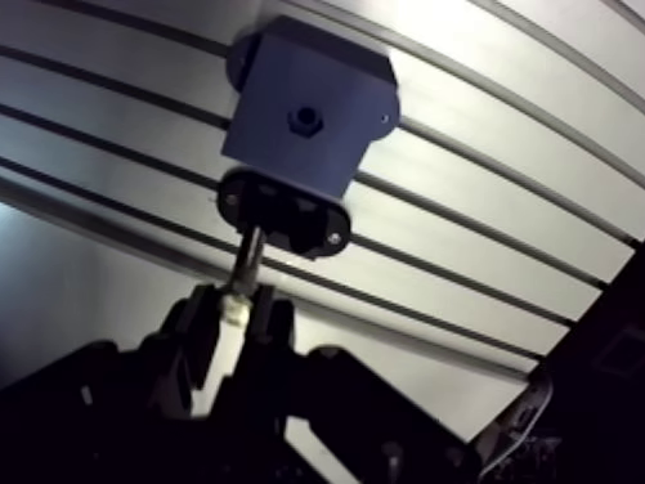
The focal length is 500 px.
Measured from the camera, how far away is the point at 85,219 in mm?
386

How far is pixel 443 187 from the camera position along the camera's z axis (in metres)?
0.351

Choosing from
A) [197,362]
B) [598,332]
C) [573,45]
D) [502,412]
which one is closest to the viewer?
[197,362]

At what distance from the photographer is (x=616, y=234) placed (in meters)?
0.367

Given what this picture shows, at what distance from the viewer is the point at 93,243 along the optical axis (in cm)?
38.2

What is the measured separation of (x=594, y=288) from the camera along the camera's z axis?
15.50 inches

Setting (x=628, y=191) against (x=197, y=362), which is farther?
(x=628, y=191)

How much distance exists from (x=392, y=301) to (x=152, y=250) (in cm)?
20.6

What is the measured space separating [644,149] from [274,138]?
279mm

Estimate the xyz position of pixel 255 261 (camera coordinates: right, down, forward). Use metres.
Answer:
(-0.026, 0.008, 0.188)

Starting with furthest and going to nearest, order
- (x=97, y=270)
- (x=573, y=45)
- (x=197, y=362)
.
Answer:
1. (x=97, y=270)
2. (x=573, y=45)
3. (x=197, y=362)

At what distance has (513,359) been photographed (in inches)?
17.68

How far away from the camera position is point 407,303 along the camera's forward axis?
41.3 centimetres

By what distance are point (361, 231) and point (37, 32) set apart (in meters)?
0.291

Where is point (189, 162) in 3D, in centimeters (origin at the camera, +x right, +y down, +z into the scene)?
(-9.7, -5.9, 35.2)

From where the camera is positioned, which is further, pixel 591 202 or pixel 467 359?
pixel 467 359

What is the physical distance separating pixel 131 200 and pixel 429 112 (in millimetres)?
236

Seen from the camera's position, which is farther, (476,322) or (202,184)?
(476,322)

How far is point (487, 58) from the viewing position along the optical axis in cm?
29.5

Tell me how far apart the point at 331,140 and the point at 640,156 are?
248 mm

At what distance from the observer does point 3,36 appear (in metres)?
0.295

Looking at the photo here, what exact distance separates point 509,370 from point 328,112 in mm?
334

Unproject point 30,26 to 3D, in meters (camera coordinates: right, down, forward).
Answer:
(-0.215, -0.160, 0.292)
